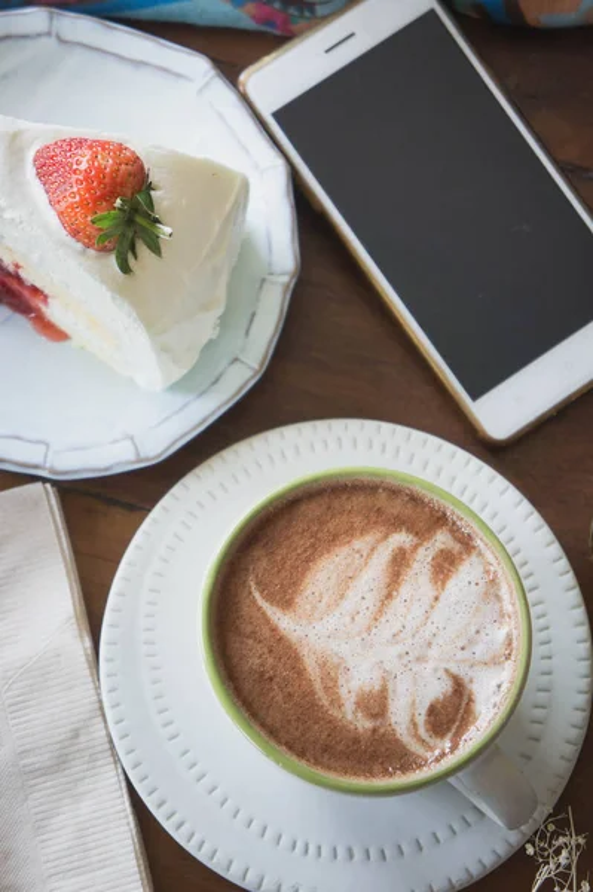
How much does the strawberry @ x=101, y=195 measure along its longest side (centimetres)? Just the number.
4.6

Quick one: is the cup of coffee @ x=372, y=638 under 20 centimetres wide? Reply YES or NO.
YES.

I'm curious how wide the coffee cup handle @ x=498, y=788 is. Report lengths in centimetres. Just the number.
1.6

